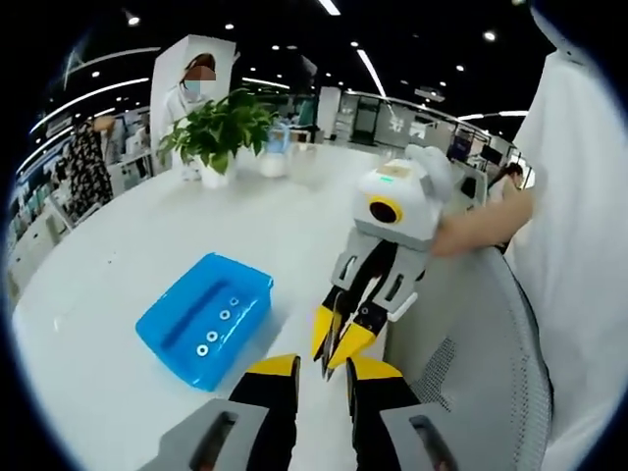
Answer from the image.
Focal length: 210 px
> Where along the depth axis is the spot at 393,130, counting from the camera? Use m. Reply in plain English.
From the viewpoint of this photo, the spot at 393,130 is 4.735 m away.
> I want to know how far the spot at 392,352 is from the camera. Use m. Reply in plain English.
From where the picture was taken, the spot at 392,352 is about 0.265 m away.
> Camera distance of the spot at 247,297? Use m. Reply in plain English.
The estimated depth of the spot at 247,297 from the camera is 0.292 m.
> The spot at 282,222 and the spot at 293,257: which one is nearer to the camera? Reply in plain English.
Of the two, the spot at 282,222 and the spot at 293,257, the one nearest the camera is the spot at 293,257.
> Would the spot at 287,156 be more than 1 m from the camera in this shot? Return a boolean.
false
> how far away is the spot at 457,142 from the camera in this shot
Use m. Reply in plain English.
Measured from the camera, the spot at 457,142 is 3.921 m away.
